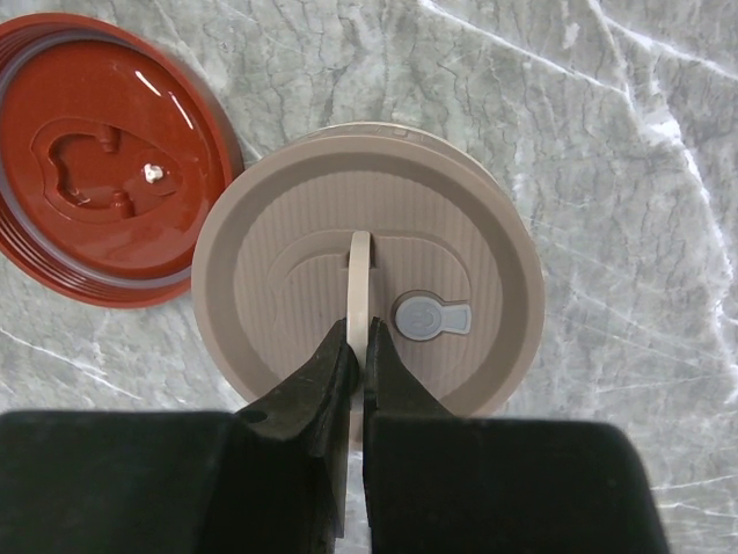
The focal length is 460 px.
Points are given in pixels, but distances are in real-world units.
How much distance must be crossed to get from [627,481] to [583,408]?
0.770 feet

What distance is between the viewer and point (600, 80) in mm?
178

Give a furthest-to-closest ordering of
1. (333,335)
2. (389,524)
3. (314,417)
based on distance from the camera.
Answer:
(333,335) > (314,417) > (389,524)

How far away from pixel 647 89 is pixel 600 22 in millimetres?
33

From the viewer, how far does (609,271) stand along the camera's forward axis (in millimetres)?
208

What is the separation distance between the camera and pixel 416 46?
17.7cm

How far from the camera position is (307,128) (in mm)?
191

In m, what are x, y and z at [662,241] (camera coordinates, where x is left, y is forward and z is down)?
(-0.132, 0.201, -0.016)

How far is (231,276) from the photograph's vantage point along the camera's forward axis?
15.1 centimetres

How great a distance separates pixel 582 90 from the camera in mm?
180

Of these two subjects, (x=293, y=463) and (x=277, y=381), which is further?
(x=277, y=381)

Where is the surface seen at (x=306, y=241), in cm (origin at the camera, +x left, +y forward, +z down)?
(2.0, 14.5, -1.1)

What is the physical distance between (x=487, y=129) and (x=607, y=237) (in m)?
0.074

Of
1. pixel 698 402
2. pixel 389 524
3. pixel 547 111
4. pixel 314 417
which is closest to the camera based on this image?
pixel 389 524

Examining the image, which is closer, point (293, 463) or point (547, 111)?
point (293, 463)

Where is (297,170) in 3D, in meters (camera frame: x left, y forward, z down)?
(0.021, 0.134, -0.031)

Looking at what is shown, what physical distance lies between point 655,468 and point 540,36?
235mm

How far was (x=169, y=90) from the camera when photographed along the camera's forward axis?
0.586 feet

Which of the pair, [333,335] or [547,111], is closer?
[333,335]

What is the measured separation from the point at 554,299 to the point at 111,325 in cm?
22.1

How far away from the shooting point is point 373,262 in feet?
0.469

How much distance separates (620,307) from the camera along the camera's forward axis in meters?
0.214

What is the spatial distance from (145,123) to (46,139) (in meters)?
0.045
